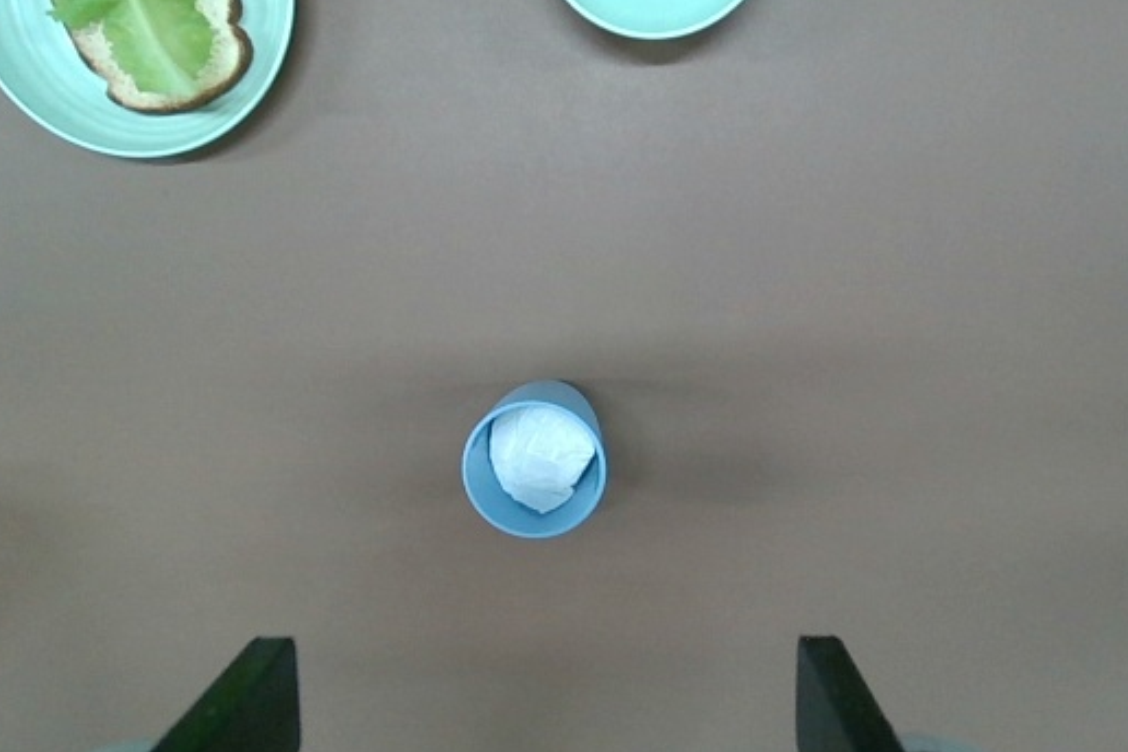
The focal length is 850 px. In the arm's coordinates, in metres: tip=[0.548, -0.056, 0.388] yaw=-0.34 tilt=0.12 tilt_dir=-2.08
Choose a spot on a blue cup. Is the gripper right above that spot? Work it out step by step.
Blue cup: at (512, 517)
Going straight down, the gripper lands at: (599, 307)
Gap right in the picture ≈ -0.053 m
Gap up in the picture ≈ -0.115 m
Picture right, in the arm's axes = (cos(yaw), sin(yaw)) = (cos(-0.34), sin(-0.34)) = (0.943, -0.333)
Picture up, in the arm's axes = (-sin(yaw), cos(yaw)) = (0.333, 0.943)
Move = gap right * picture right + gap up * picture up = -0.053 * (0.943, -0.333) + (-0.115) * (0.333, 0.943) = (-0.088, -0.091) m
Target = tip + move = (0.548, -0.056) + (-0.088, -0.091) = (0.460, -0.147) m
Distance to move = sqrt((-0.088)^2 + (-0.091)^2) = 0.127 m
Lined up (within 0.02 m)? 0.127 >= 0.02, so no
